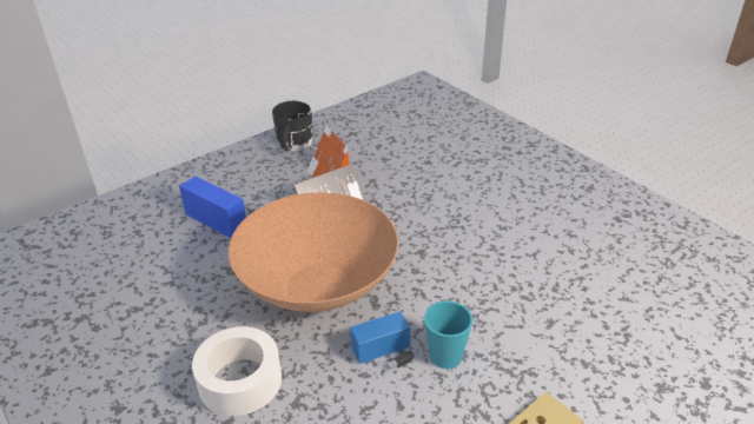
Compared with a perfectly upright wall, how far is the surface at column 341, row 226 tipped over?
43 degrees.
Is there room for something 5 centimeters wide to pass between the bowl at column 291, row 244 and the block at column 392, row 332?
Nope.
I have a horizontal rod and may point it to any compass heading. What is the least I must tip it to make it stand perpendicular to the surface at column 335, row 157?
29 degrees.
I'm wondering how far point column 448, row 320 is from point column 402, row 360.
9 centimeters.
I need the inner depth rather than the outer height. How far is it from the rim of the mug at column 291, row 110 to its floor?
7 centimeters.
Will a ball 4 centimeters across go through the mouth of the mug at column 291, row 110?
Yep.
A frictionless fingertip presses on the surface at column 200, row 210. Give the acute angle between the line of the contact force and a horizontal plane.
0 degrees.
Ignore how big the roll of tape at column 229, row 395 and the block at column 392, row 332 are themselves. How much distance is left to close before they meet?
11 centimeters.
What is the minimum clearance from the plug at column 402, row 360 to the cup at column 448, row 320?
2 centimeters.
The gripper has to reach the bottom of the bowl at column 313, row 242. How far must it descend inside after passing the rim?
9 centimeters.
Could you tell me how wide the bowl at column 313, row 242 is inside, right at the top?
25 centimeters.
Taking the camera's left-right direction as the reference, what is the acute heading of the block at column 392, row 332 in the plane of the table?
22 degrees.
